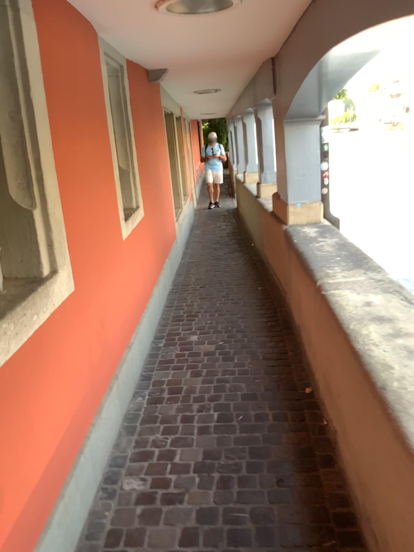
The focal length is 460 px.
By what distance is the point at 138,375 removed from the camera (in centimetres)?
286

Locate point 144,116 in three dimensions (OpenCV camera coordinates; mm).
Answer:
(-561, -1399, 4035)

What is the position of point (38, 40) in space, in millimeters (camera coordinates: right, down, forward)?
(-610, -843, 1644)

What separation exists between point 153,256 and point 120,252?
1202mm

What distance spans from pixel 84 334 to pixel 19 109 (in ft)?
3.14

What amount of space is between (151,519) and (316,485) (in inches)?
27.6

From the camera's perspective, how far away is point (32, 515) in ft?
4.66

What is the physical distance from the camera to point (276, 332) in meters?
3.49

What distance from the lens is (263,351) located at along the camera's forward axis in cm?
319

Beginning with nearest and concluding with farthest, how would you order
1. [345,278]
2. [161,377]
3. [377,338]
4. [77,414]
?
1. [377,338]
2. [77,414]
3. [345,278]
4. [161,377]

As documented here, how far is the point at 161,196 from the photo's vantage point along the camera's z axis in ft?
15.3

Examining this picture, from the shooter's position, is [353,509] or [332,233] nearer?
[353,509]

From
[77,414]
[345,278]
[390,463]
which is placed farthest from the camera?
[345,278]

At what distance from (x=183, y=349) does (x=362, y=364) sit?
187 centimetres

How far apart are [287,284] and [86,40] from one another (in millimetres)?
2372

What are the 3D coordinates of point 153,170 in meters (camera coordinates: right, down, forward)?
(-0.51, -0.97, 4.27)

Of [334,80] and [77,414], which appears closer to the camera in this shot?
[77,414]

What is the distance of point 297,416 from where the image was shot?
241 centimetres

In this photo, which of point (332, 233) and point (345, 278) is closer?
point (345, 278)

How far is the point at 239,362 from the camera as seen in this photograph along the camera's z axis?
306 cm

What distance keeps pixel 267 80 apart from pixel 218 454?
3446mm

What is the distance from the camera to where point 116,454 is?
2.21 meters

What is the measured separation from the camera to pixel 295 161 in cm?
391
